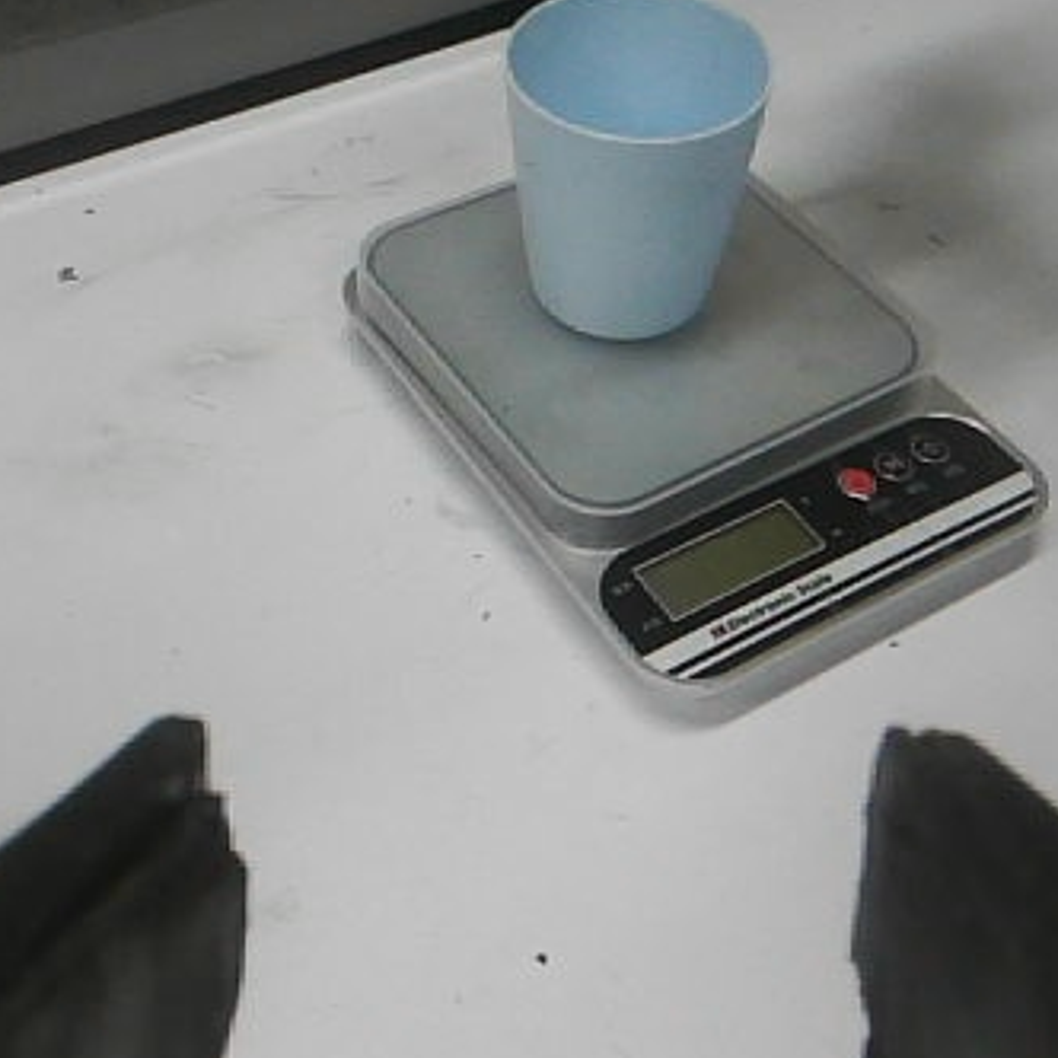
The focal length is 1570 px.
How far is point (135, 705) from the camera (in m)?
0.422
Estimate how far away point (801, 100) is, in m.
0.634
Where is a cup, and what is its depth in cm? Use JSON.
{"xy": [635, 81], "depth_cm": 46.3}
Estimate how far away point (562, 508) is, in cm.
43.4
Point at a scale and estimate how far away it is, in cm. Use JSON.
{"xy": [753, 489], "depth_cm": 45.7}
